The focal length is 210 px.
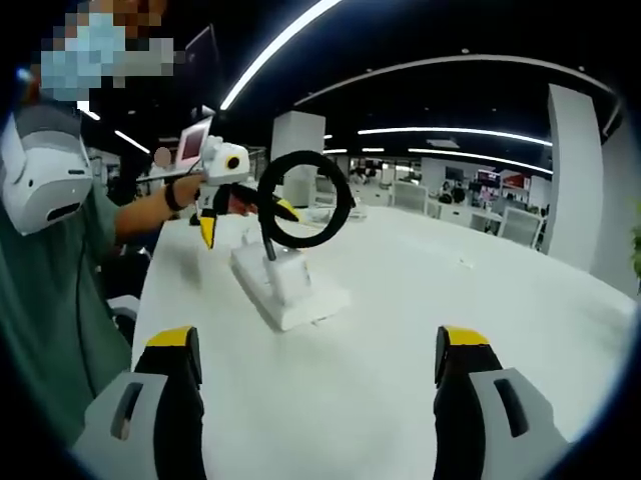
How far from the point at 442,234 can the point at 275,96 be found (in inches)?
176.40

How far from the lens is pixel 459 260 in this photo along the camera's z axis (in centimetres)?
45.0

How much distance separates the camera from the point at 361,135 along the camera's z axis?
5.09m

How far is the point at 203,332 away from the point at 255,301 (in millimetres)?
86

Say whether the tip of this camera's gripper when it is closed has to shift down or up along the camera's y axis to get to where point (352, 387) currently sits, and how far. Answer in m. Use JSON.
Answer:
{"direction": "down", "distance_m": 0.071}

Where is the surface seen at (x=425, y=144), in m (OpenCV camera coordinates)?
(2.701, -2.435, 4.549)

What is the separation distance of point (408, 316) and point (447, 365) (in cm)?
19.3

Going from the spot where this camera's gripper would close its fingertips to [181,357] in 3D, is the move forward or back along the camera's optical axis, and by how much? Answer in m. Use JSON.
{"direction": "back", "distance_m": 0.063}

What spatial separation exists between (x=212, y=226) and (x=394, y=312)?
279 mm

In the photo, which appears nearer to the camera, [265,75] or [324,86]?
[265,75]

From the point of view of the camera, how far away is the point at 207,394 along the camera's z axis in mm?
121

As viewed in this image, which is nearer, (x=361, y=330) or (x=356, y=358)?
(x=356, y=358)

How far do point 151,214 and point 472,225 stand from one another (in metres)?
2.54

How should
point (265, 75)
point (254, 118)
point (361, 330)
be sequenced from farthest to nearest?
1. point (254, 118)
2. point (265, 75)
3. point (361, 330)

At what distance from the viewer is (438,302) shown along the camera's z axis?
0.28 metres

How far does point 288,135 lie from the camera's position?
14.357ft

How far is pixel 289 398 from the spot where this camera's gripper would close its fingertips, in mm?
80

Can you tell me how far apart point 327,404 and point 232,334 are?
123mm

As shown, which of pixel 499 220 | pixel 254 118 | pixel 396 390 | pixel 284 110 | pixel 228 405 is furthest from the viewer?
pixel 254 118

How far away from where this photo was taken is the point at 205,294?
0.855ft

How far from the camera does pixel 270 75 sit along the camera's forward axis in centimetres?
283.5

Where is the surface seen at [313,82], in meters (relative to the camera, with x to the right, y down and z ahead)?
(-0.097, -2.862, 3.087)

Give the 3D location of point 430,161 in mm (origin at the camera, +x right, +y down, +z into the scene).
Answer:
(2788, -1971, 4568)

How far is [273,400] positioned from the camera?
130mm

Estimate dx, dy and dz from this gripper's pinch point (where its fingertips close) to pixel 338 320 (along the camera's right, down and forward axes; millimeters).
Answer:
(11, 41, 112)

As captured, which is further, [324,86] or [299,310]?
[324,86]

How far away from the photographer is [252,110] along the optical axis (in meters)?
4.35
